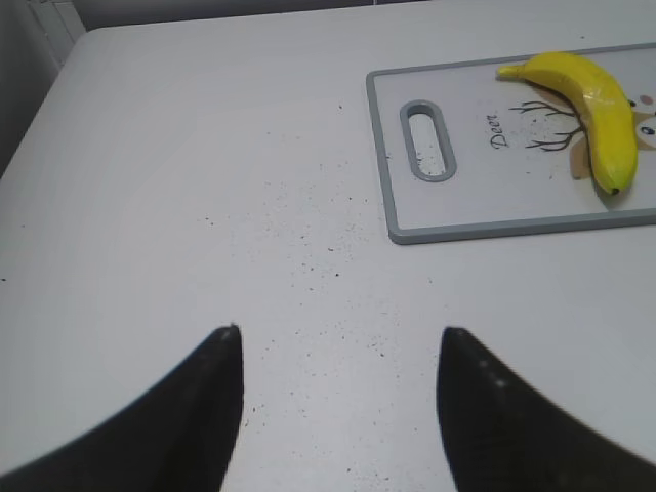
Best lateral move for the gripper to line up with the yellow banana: right.
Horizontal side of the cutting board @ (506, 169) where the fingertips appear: left
